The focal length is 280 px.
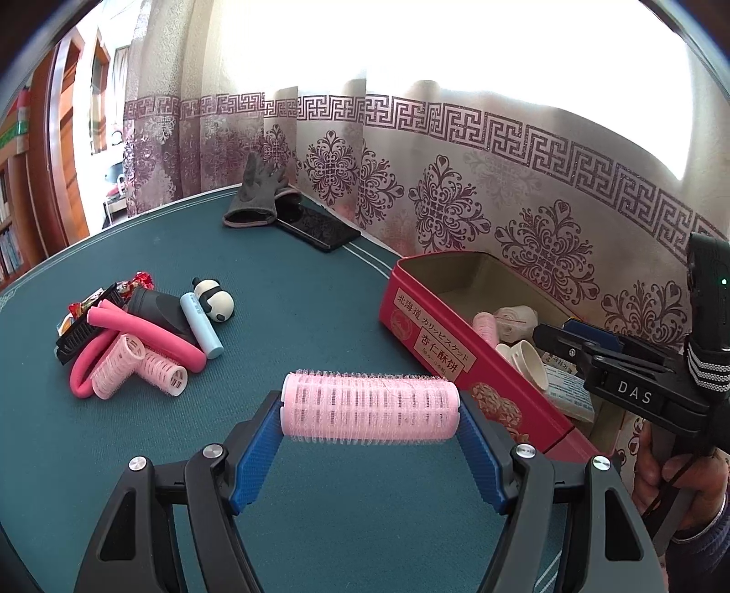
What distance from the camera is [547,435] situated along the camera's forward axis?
14.8 centimetres

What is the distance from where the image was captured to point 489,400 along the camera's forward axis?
18.7cm

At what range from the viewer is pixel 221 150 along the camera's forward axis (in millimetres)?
469

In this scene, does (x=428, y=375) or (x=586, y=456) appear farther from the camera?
(x=428, y=375)

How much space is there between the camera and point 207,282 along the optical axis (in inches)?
9.68

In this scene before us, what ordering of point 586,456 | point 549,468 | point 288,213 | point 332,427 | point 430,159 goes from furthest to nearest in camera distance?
point 288,213 → point 430,159 → point 586,456 → point 332,427 → point 549,468

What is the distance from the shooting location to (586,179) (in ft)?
0.639

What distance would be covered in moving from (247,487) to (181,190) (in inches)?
26.80

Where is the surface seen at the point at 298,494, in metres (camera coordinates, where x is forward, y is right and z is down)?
(0.157, -0.047, 0.115)

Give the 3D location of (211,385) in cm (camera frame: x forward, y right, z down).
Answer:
(20.3, -13.2, 5.3)

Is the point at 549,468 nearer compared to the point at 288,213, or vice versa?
the point at 549,468

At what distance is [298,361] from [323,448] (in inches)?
3.22

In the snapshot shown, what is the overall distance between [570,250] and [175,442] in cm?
41.5

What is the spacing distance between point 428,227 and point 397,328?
18.3cm

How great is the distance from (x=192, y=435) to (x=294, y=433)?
0.133 m

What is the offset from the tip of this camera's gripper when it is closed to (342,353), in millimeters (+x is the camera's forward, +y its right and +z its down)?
(120, -24, -6)

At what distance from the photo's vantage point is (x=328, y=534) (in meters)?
0.140

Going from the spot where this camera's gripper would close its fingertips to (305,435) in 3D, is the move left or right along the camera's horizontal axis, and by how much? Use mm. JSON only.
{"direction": "left", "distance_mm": 25}

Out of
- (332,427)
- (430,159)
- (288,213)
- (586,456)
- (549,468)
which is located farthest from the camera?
(288,213)

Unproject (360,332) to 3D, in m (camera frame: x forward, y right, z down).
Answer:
(0.272, -0.009, 0.011)

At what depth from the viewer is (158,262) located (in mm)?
305

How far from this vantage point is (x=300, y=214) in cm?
42.5

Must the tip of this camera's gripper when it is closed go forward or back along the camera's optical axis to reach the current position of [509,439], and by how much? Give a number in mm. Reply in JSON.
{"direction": "back", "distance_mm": 50}

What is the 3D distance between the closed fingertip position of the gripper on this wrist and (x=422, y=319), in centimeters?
11.1

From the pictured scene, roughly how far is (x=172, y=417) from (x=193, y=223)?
1.162 feet

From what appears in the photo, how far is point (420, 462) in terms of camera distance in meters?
0.185

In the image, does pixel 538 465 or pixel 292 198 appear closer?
pixel 538 465
